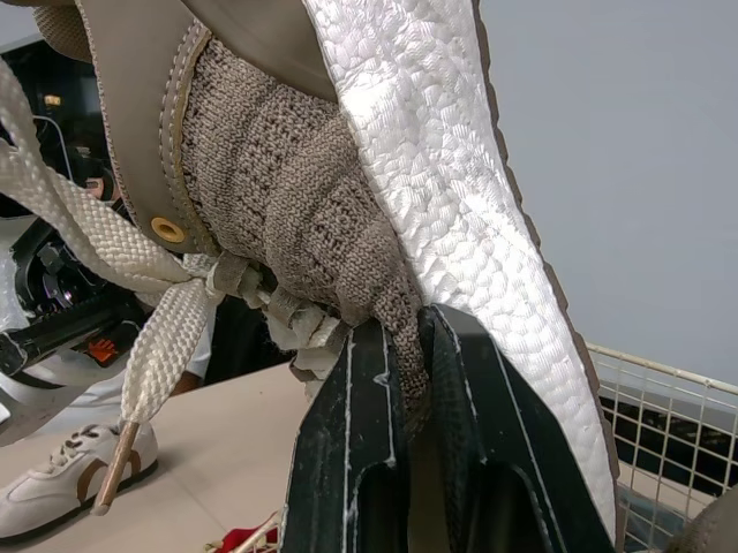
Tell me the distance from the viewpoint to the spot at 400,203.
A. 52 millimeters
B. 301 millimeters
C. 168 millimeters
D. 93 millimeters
D.
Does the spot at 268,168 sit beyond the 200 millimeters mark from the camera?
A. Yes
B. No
B.
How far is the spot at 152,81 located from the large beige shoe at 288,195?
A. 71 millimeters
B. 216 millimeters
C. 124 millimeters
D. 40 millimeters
D.
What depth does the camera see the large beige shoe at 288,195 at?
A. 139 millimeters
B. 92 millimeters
B.
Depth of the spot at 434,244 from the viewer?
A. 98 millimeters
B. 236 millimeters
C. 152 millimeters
A.
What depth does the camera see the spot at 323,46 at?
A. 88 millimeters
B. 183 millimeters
A.
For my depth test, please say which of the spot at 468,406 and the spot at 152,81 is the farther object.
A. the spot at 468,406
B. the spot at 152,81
B.
